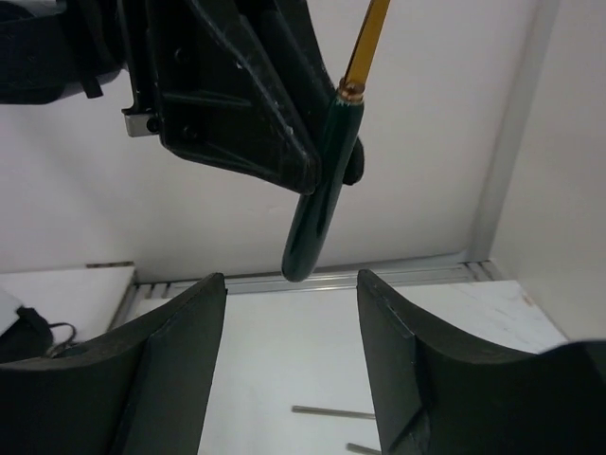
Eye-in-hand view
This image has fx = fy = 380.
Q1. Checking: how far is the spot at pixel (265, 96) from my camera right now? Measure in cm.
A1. 12.3 cm

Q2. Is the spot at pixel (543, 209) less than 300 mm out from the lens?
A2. no

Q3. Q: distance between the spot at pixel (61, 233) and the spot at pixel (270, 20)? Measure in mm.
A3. 738 mm

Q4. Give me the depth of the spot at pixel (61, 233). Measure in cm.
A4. 71.2 cm

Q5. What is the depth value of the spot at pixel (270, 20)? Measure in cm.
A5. 13.8 cm

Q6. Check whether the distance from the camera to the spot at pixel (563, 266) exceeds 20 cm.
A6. yes

